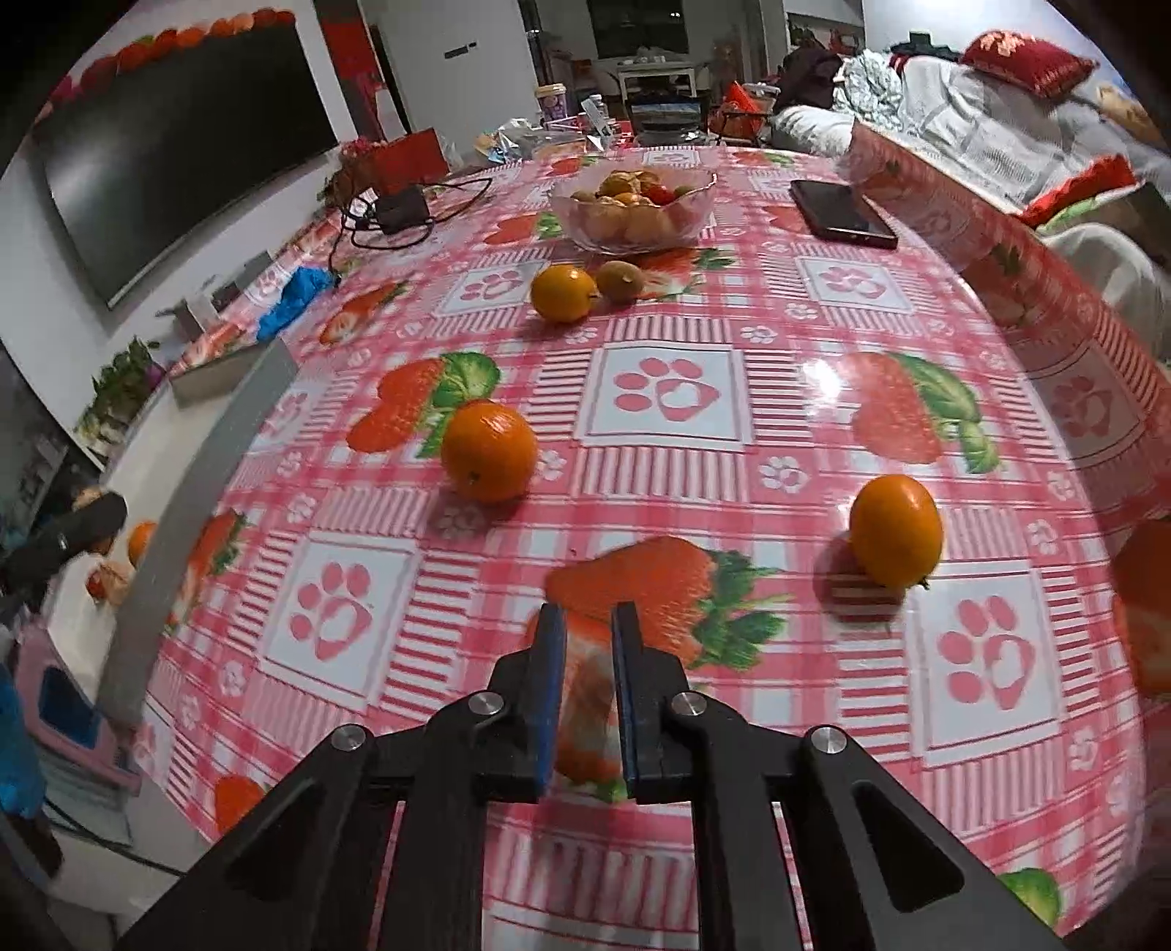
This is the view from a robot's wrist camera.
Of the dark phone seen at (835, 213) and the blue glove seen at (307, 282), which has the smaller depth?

Of the dark phone seen at (835, 213) and the blue glove seen at (307, 282), the lower depth value goes to the dark phone.

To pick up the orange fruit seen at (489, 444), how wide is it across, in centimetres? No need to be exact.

A grasp on the orange fruit seen at (489, 444) requires a jaw opening of about 4 centimetres.

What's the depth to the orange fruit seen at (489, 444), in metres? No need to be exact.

The distance from the camera to the orange fruit seen at (489, 444) is 0.15 metres.

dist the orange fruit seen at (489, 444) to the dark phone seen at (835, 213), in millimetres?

The 3D distance between the orange fruit seen at (489, 444) and the dark phone seen at (835, 213) comes to 364 millimetres.

